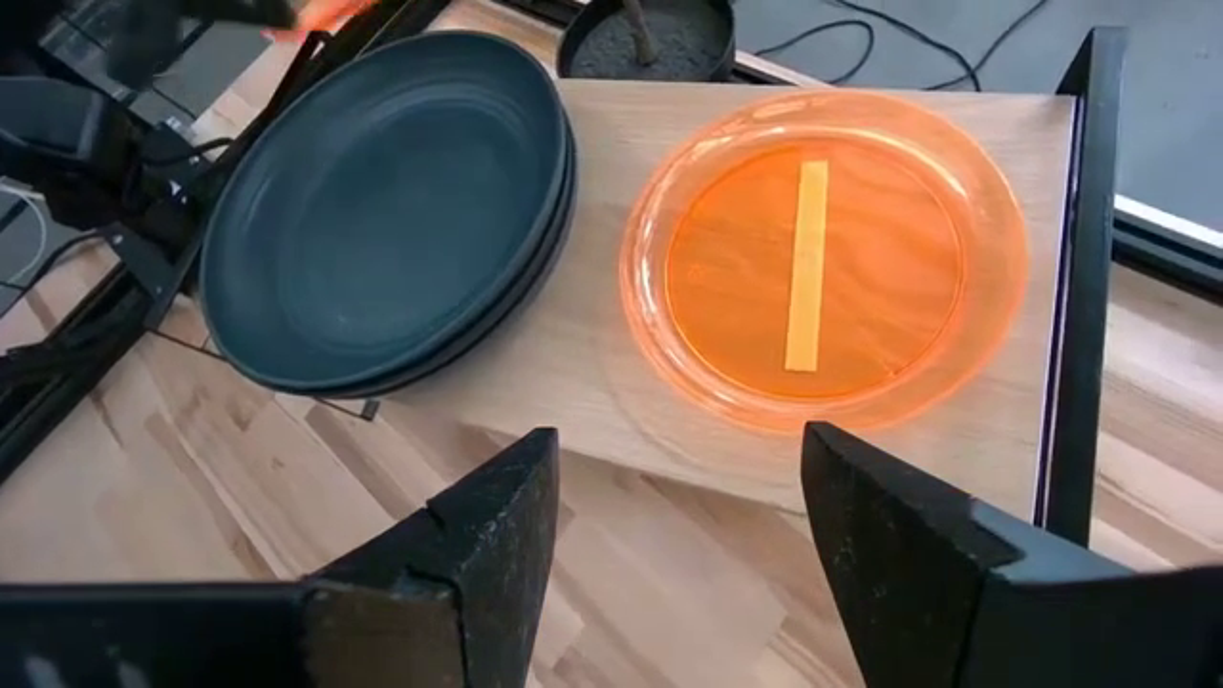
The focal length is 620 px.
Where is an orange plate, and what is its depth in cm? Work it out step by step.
Pixel: (826, 255)
Edge pixels: (621, 264), (1024, 254)
Apparent size = √((1024 − 621)² + (264 − 254)²) = 403 px
Actual size ≈ 15.8 cm
Distance from the camera = focal length × actual size / apparent size = 620 × 15.8 / 403 = 24.3 cm
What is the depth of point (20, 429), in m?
0.56
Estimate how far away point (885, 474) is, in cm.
8.3
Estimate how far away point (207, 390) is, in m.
0.53
